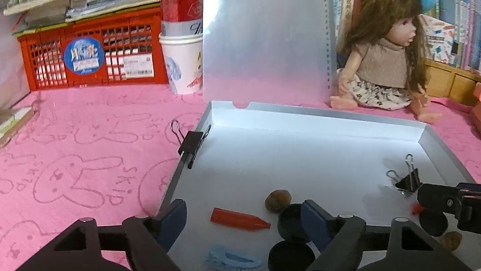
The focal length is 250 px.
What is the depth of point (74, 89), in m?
0.425
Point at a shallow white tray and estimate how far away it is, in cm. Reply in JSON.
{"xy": [314, 113], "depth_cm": 30.1}
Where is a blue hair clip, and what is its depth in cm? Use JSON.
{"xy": [233, 260], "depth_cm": 15.8}
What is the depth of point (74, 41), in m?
0.393
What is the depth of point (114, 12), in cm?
35.6
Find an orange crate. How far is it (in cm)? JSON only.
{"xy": [90, 57], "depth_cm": 41.7}
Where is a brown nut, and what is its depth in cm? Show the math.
Position in the image: (277, 200)
Edges: (271, 192), (284, 209)
Span in the image = sqrt((284 - 271)^2 + (209 - 192)^2) = 21 px
Actual span ≈ 1.8 cm
Depth = focal length * actual span / span in the image = 250 * 1.8 / 21 = 21.4 cm
